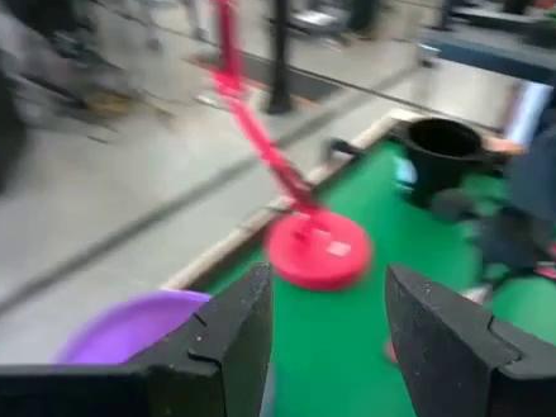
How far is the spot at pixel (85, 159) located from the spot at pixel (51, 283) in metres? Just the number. 0.99
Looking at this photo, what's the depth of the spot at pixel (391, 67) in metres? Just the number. 3.74
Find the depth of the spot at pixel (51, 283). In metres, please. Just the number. 1.68
